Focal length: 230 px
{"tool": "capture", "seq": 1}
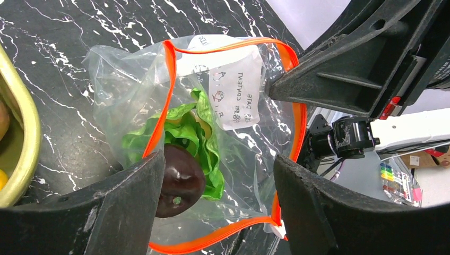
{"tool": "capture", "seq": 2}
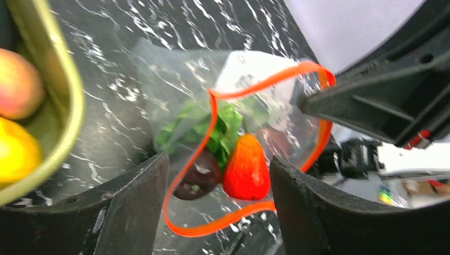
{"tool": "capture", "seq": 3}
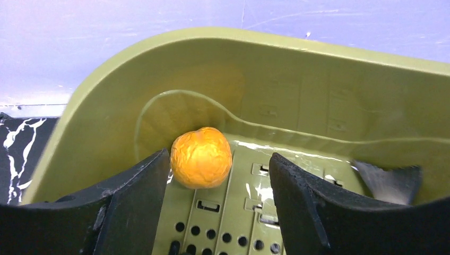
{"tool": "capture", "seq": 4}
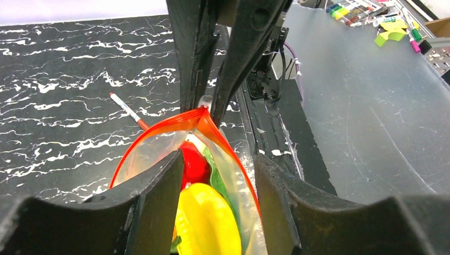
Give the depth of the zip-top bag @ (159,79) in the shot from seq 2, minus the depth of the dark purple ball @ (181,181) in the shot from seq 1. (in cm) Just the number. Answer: 20.1
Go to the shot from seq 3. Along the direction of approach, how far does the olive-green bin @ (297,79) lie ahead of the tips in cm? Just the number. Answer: 3.2
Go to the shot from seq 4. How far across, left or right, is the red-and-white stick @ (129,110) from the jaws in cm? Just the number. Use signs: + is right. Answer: -19.0
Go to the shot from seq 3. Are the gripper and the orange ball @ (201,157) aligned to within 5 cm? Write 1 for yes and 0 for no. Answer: 1
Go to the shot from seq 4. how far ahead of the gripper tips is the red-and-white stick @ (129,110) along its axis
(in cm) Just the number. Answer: 25.3
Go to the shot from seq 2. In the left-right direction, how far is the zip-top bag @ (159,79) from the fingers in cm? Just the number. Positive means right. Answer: -10.6
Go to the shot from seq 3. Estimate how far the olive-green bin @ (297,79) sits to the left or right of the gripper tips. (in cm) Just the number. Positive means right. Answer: 4.9
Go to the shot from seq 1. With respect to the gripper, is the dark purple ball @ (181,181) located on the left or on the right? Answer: left
